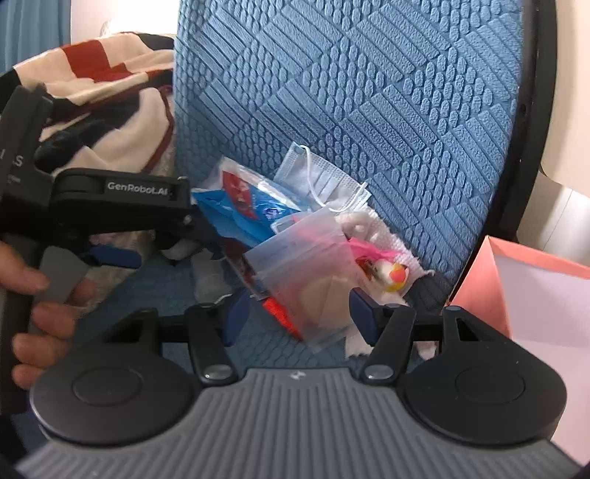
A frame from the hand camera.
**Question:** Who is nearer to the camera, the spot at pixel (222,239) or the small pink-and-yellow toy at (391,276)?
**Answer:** The small pink-and-yellow toy at (391,276)

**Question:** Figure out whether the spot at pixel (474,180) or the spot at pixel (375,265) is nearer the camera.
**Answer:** The spot at pixel (474,180)

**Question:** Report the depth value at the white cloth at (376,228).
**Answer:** 24.4 centimetres

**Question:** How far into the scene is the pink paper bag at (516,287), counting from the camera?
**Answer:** 18.7 centimetres

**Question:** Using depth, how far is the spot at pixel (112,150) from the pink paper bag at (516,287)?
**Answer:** 42.1 centimetres

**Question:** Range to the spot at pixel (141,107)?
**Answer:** 28.0 centimetres

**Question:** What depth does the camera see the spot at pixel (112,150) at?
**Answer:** 23.9 centimetres

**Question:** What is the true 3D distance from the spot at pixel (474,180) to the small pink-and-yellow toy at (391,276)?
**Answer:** 10.6 centimetres

